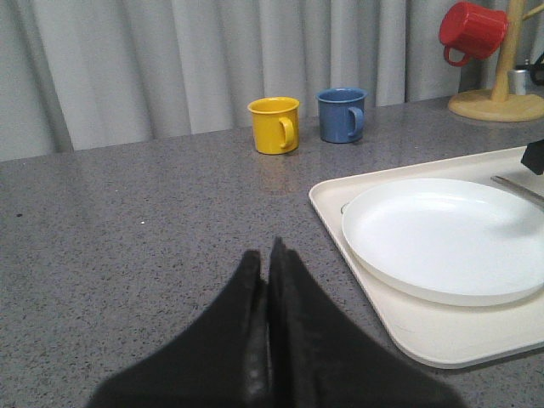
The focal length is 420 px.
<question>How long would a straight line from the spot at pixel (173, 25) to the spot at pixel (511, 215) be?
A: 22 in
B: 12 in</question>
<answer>A</answer>
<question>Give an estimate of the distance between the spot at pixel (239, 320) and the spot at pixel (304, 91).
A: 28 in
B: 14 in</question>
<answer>A</answer>
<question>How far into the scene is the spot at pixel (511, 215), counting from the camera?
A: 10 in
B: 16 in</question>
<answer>B</answer>
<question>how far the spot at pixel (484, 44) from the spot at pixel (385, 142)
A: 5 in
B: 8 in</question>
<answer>B</answer>
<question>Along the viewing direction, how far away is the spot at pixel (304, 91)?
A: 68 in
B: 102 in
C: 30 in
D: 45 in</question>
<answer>C</answer>
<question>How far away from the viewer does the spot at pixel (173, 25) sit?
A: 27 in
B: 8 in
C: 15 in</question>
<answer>A</answer>
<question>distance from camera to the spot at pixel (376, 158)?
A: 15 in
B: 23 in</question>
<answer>B</answer>
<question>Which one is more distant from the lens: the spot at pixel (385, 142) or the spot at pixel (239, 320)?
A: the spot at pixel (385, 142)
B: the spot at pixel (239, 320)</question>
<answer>A</answer>
